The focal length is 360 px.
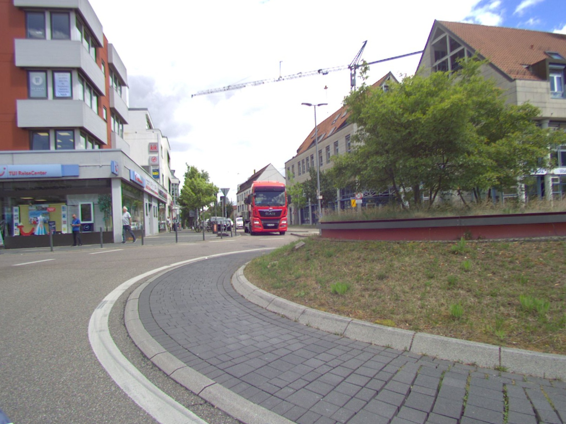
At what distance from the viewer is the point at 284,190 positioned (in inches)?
1007

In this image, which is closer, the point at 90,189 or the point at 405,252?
the point at 405,252

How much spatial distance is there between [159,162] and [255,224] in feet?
73.6

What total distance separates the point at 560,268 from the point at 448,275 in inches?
54.1

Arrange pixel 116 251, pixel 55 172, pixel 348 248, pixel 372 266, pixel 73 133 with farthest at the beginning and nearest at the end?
pixel 73 133
pixel 55 172
pixel 116 251
pixel 348 248
pixel 372 266

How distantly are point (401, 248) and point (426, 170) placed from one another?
62.8 inches

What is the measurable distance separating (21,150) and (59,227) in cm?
601

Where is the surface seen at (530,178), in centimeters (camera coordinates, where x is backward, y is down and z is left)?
(-894, -77, -584)

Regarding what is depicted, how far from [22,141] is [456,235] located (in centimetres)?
2451

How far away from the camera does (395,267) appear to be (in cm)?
571

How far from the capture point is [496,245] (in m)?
5.98

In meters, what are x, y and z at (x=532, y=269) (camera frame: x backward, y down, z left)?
(-5.06, 0.76, -3.34)

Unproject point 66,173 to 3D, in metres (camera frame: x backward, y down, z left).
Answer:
(-18.84, -2.00, 11.53)

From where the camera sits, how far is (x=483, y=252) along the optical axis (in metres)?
5.66

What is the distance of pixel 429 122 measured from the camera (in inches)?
310

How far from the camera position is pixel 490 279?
489 cm

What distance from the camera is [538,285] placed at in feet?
15.1

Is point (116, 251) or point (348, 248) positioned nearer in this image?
point (348, 248)

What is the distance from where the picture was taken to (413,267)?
559cm

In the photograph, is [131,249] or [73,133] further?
[73,133]

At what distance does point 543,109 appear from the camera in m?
8.31

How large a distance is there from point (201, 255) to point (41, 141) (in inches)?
765

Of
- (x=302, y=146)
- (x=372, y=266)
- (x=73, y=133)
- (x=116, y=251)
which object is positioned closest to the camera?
(x=372, y=266)
